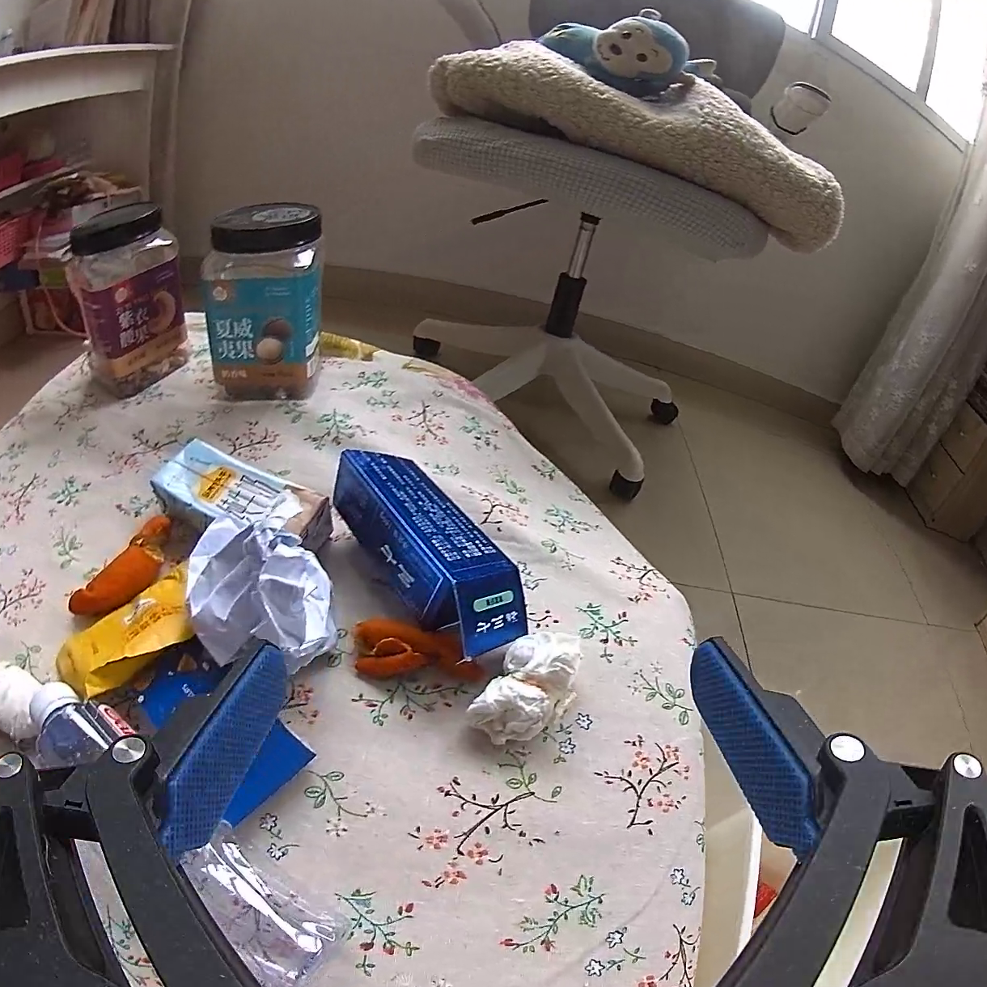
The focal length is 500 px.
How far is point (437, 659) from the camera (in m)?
0.251
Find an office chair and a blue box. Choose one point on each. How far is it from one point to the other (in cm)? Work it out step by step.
Office chair: pixel (588, 180), depth ≈ 47.7 cm
Blue box: pixel (425, 544), depth ≈ 24.9 cm
Gap across the image ≈ 41.9 cm
Depth gap = 47.7 − 24.9 = 22.8 cm
Distance = √(gap across the image² + depth gap²) = √(41.9² + 22.8²) = 47.7 cm
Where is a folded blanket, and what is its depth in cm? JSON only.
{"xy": [654, 132], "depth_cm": 41.7}
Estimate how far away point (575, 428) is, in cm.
94.2
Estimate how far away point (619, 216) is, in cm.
51.0
